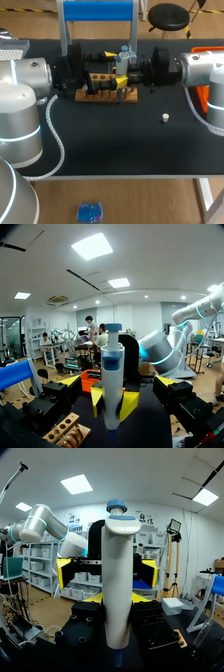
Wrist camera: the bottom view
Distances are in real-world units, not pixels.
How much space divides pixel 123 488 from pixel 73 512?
1.645 meters

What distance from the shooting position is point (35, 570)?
7.529 ft

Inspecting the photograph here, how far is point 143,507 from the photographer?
2.256m

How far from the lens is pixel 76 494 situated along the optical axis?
2.039 metres

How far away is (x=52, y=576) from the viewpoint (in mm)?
2152

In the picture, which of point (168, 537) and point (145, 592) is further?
point (145, 592)

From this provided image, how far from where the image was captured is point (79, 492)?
75.13 inches

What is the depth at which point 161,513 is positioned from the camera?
2.176 metres

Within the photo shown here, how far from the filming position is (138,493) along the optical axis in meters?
1.878

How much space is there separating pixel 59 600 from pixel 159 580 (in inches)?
94.83

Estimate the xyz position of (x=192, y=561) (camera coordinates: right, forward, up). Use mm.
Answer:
(2192, 2014, -63)

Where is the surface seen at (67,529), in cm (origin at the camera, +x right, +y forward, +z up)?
(-28.0, 55.1, 18.5)

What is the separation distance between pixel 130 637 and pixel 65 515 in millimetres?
3310

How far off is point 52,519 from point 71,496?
236.9 centimetres

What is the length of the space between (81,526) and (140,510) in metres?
1.651

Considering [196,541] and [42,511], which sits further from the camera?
[196,541]

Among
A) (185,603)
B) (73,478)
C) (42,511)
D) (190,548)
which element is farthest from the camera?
(190,548)

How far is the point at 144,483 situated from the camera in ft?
4.931

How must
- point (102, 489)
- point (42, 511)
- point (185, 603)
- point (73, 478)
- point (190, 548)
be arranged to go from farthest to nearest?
point (190, 548) → point (102, 489) → point (73, 478) → point (185, 603) → point (42, 511)

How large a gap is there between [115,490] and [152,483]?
2.871 ft

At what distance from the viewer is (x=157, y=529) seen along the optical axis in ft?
7.221

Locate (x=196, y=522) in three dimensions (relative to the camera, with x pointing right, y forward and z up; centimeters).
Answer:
(250.2, 197.7, 110.0)

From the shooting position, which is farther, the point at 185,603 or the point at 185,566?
the point at 185,566
